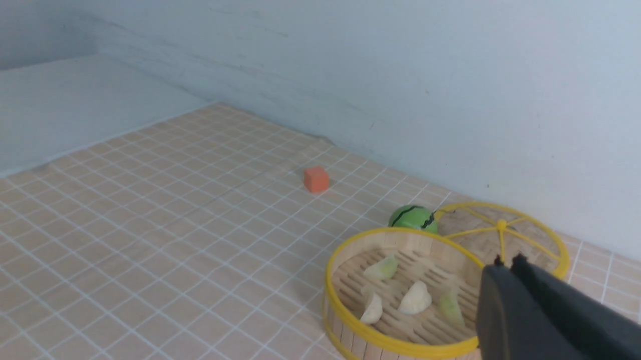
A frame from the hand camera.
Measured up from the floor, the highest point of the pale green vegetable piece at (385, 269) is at 3.1 centimetres.
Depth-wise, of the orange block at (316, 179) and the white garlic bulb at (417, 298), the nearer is the white garlic bulb.
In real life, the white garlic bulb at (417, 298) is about 4.6 centimetres long.
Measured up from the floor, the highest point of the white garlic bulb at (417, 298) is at 4.3 centimetres.
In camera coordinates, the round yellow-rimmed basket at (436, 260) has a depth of 67.9 centimetres.
